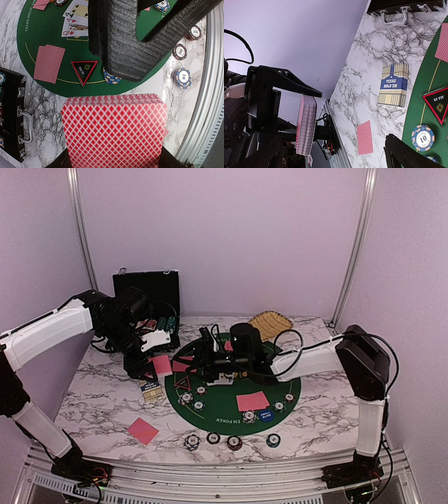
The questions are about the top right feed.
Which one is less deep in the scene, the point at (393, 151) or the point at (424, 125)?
The point at (393, 151).
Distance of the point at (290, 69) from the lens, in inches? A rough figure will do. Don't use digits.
Twenty-two inches.
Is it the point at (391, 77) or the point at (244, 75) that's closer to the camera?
The point at (244, 75).
